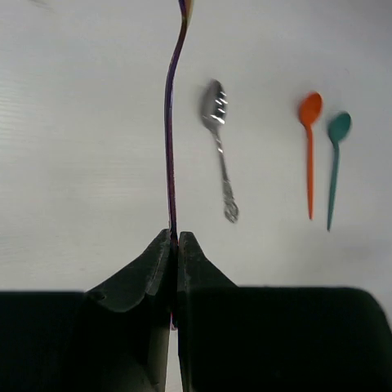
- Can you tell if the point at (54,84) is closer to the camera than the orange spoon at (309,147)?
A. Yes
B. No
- A
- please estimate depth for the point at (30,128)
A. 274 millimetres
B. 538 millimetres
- A
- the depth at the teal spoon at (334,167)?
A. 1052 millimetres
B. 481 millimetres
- B
